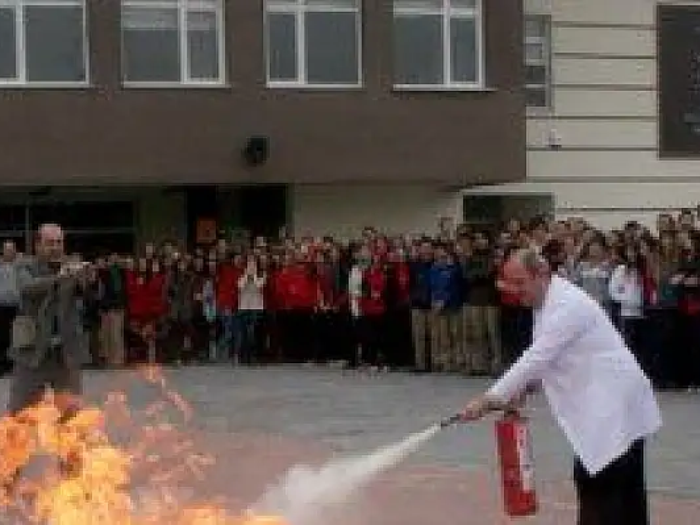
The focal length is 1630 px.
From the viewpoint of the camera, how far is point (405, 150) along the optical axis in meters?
28.8

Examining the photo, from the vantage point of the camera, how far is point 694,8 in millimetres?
32457

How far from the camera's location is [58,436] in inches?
384

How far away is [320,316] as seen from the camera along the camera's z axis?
2471 centimetres

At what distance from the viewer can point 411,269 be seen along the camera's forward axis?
75.3 ft

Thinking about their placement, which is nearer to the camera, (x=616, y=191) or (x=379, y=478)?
(x=379, y=478)

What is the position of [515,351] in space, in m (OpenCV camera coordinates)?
(2.11, 1.15, 20.88)

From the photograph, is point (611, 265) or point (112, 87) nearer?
point (611, 265)

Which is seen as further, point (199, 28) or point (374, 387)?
point (199, 28)

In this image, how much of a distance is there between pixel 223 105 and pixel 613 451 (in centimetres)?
2047

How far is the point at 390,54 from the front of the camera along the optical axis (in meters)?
28.7

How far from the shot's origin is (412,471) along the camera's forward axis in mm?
12622

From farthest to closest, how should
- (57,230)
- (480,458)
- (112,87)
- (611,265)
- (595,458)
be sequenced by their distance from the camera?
(112,87) > (611,265) > (480,458) > (57,230) > (595,458)

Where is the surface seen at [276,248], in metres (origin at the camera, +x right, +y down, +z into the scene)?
(-1.14, -0.23, 25.48)

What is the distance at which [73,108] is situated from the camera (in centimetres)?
2685

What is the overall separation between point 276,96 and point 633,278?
10477 millimetres

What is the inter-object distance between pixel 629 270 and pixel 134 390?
6703mm

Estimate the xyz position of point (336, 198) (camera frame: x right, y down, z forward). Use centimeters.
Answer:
(-25, -118, 2978)

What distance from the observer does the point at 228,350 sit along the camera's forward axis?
84.1 feet

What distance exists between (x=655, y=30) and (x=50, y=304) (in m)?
23.2

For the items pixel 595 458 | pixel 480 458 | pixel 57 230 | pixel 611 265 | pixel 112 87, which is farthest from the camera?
pixel 112 87

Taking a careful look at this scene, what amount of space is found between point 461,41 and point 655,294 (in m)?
11.5

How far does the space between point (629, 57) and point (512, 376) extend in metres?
24.9
